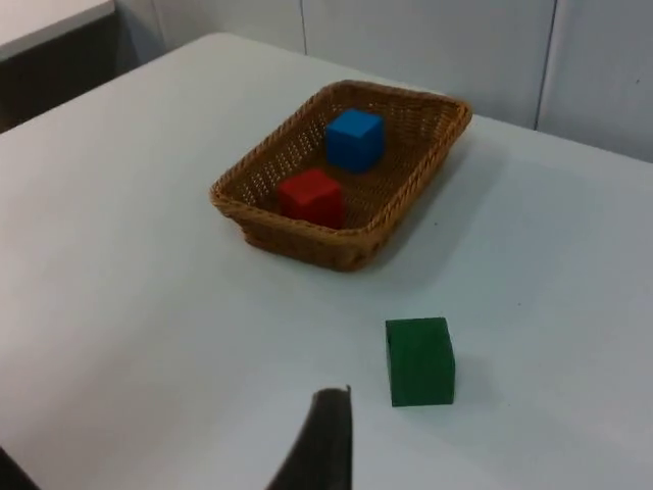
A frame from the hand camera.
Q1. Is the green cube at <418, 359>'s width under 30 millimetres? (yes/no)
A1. no

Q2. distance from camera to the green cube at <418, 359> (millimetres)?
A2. I'd say 471 millimetres.

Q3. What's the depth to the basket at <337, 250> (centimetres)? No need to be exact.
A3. Estimated at 59 centimetres.

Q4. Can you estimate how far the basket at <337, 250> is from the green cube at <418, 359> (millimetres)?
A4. Straight line: 160 millimetres.

